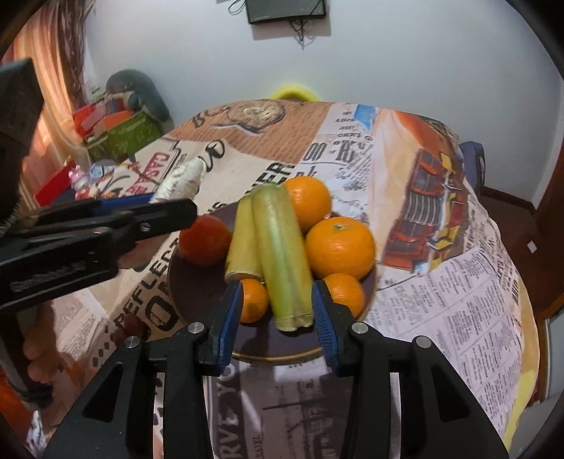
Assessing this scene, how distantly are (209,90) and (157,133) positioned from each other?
52.7 centimetres

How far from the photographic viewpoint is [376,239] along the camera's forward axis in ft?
0.710

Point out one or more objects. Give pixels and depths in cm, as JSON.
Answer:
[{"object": "small orange", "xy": [252, 300], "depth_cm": 14.8}, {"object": "green corn cob", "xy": [282, 247], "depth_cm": 15.3}, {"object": "tomato", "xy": [204, 240], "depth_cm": 18.4}, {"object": "grey plush toy", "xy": [138, 92], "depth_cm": 100.0}, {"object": "printed newspaper-style cloth", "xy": [441, 282], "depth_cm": 16.5}, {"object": "dark plate", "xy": [197, 282], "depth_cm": 18.7}]

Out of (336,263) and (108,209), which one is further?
(336,263)

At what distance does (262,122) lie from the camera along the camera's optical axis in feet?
1.385

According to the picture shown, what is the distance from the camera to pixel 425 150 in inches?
11.39

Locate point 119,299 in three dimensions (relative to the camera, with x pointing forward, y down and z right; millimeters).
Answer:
(193, 74, -177)

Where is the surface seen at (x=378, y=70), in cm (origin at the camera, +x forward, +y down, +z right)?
(79.0, -83.3, 52.6)

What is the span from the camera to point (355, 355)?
0.219 feet

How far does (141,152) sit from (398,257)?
47.1 centimetres

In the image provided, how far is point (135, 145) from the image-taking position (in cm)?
114.6

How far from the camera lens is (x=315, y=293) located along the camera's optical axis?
10.9 cm

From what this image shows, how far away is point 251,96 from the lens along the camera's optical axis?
108.7 cm

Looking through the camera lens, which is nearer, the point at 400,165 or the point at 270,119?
the point at 400,165

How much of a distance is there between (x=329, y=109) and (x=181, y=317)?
489 mm

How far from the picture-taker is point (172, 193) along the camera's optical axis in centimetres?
11.9

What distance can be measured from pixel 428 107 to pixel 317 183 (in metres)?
1.198

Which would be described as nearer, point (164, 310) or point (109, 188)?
point (164, 310)
